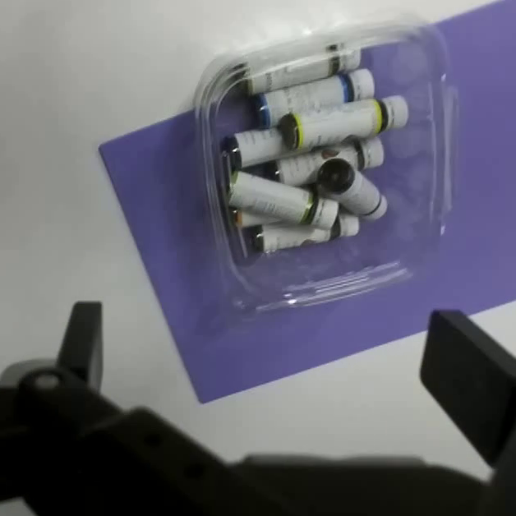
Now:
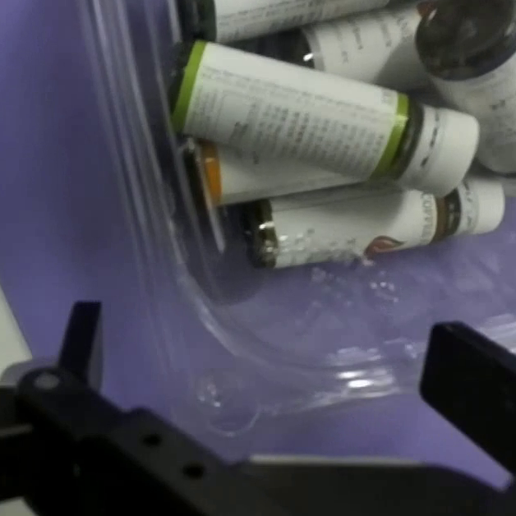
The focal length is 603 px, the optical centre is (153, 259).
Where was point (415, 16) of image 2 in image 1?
[320, 157]
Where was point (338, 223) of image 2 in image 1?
[289, 235]
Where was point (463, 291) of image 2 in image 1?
[341, 261]
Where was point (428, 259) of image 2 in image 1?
[327, 247]
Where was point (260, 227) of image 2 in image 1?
[257, 235]
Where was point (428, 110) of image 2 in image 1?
[320, 200]
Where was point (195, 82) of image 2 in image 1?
[234, 190]
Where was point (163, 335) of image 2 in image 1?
[211, 279]
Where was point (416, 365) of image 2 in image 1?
[325, 291]
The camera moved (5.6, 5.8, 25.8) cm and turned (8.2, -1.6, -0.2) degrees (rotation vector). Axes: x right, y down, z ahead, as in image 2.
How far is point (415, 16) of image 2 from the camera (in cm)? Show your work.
In image 1: (320, 157)
Lens distortion: small
With the camera's turn undone = (320, 157) rotated by (-8.2, 1.6, 0.2) degrees = (336, 244)
Shift in y = 244 - 16 = 228 px
Pixels from centre = 244 - 259 = -15 px
Depth = (focal length × move down - pixels from centre × move ahead) / shift = (603 × 5.8 - (-15) × 25.8) / 228 = (3497.4 - (-387)) / 228 = 3884.4 / 228 = 17.0 cm
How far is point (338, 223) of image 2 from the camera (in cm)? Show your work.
In image 1: (289, 235)
Lens distortion: small
With the camera's turn undone = (289, 235) rotated by (-8.2, 1.6, 0.2) degrees = (307, 322)
Shift in y = 322 - 223 = 99 px
Pixels from centre = 322 - 259 = 63 px
Depth = (focal length × move down - pixels from centre × move ahead) / shift = (603 × 5.8 - 63 × 25.8) / 99 = (3497.4 - 1625.4) / 99 = 1872 / 99 = 18.9 cm
